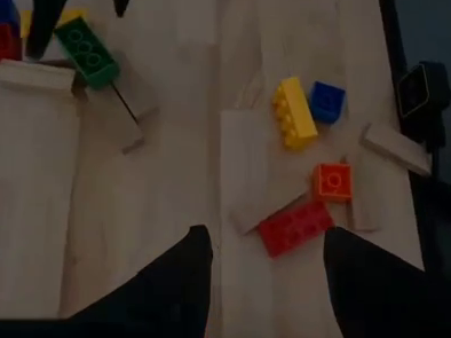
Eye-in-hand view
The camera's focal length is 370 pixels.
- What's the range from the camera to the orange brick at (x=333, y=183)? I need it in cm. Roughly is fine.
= 35
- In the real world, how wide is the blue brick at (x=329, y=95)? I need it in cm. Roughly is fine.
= 3
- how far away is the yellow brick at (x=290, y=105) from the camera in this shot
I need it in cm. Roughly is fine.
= 36
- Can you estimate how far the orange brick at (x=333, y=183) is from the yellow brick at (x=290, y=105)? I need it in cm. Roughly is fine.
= 9
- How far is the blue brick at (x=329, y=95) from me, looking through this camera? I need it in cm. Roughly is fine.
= 38
